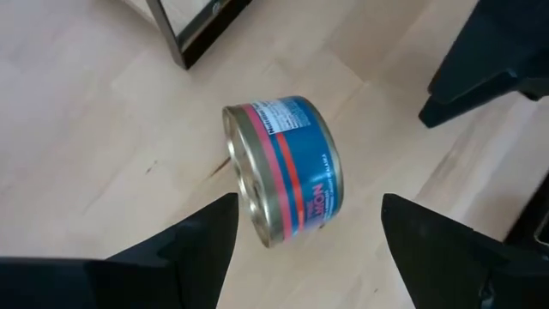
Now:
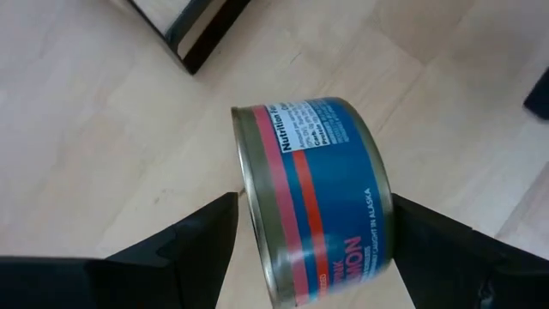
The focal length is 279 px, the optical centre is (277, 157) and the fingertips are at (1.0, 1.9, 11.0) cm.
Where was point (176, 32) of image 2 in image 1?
[182, 36]
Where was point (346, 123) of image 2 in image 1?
[308, 113]
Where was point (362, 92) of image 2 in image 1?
[317, 96]
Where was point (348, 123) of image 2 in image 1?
[309, 113]
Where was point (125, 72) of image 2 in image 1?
[129, 64]
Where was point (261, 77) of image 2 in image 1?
[242, 78]
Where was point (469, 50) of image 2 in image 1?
[394, 74]
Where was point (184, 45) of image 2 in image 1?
[184, 47]
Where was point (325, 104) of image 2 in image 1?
[292, 101]
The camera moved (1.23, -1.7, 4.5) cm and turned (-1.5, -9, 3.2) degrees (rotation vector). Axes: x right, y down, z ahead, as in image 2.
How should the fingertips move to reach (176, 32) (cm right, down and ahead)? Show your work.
Match in image 1: (182, 36)
Lens distortion: small
Without the rotation = (182, 36) rotated by (1.5, 9, -3.2) degrees = (222, 37)
Disparity in x = 222 - 176 = 46 px
Pixels from centre = 222 - 277 = -55 px
Depth = (focal length * move right - pixels from centre * move ahead) / disparity = (279 * 1.23 - (-55) * 4.5) / 46 = (343.17 - (-247.5)) / 46 = 590.67 / 46 = 12.8 cm
Right of the camera = (x - centre x) * depth / focal length = (176 - 277) * 12.8 / 279 = -4.6 cm
Down from the camera = (y - centre y) * depth / focal length = (32 - 157) * 12.8 / 279 = -5.7 cm
Offset = (right, down, depth) - fingertips = (-4.6, -5.7, 12.8) - (1.0, 1.9, 11.0) = (-5.6, -7.6, 1.8) cm
Between the fingers? no
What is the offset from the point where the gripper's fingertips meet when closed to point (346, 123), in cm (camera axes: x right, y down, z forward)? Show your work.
Match in image 1: (308, 113)
Lens distortion: small
Without the rotation = (308, 113) rotated by (1.5, 9, -3.2) degrees = (351, 101)
Disparity in y = 101 - 123 = -22 px
Pixels from centre = 101 - 157 = -56 px
Depth = (focal length * move down - pixels from centre * move ahead) / disparity = (279 * (-1.7) - (-56) * 4.5) / (-22) = (-474.3 - (-252)) / (-22) = -222.3 / (-22) = 10.1 cm
Right of the camera = (x - centre x) * depth / focal length = (346 - 277) * 10.1 / 279 = 2.5 cm
Down from the camera = (y - centre y) * depth / focal length = (123 - 157) * 10.1 / 279 = -1.2 cm
Offset = (right, down, depth) - fingertips = (2.5, -1.2, 10.1) - (1.0, 1.9, 11.0) = (1.5, -3.1, -0.9) cm
Between the fingers? no
